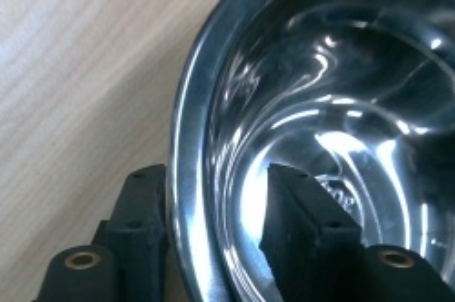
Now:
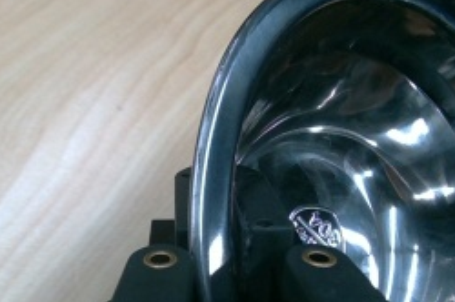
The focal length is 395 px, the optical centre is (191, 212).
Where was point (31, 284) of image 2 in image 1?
out of view
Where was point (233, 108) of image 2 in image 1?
moved
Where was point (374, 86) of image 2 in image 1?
moved
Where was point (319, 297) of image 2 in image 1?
on the gripper
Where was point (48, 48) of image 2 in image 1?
out of view
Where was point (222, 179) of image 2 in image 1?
moved
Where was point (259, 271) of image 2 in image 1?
on the gripper
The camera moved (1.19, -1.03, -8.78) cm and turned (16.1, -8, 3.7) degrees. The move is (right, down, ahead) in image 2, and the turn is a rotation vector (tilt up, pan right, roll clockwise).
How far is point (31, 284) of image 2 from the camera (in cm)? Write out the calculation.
In image 1: out of view, so can't triangulate
Depth ~ 19.2 cm
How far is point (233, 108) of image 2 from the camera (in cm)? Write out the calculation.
In image 1: it moved, so can't triangulate
Depth ~ 8.5 cm
